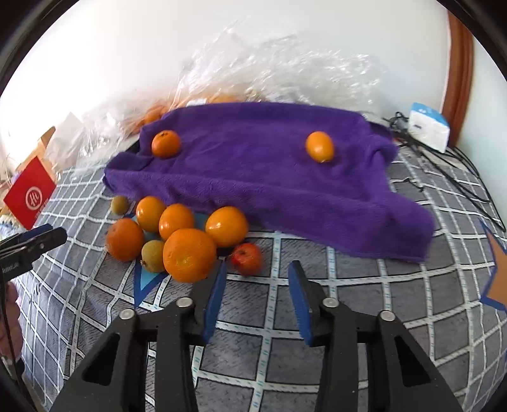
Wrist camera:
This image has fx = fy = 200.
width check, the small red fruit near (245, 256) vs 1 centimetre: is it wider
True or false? True
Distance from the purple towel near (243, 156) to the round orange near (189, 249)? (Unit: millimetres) 143 millimetres
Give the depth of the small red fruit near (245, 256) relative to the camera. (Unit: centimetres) 13.0 centimetres
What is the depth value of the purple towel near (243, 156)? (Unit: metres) 0.227 metres
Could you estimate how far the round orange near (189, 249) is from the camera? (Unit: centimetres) 12.2 centimetres
